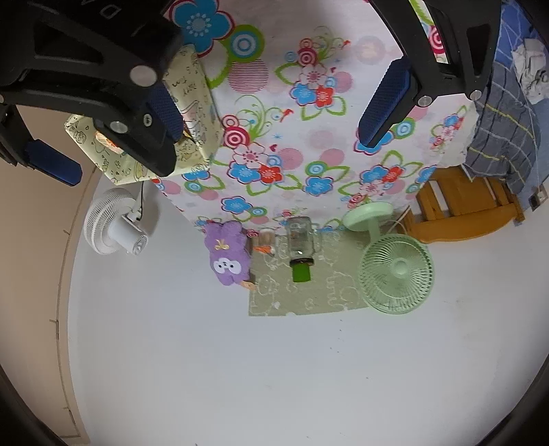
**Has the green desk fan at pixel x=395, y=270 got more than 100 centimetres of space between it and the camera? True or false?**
False.

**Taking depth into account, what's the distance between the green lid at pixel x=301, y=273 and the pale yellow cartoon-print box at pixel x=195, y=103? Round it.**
49 centimetres.

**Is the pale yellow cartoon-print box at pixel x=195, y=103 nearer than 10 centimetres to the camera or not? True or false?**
False.

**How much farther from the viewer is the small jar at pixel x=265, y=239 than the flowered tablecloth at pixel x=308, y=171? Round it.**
23 centimetres.

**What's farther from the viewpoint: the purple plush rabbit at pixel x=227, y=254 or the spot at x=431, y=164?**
The purple plush rabbit at pixel x=227, y=254.

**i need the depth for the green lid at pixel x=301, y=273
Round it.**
56 centimetres.

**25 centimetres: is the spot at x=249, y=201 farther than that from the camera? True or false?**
True.

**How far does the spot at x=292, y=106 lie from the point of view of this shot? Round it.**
30 centimetres.

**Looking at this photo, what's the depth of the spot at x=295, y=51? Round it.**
22 centimetres.

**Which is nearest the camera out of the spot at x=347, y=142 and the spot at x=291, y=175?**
The spot at x=347, y=142.

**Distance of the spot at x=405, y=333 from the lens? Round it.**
51 centimetres.

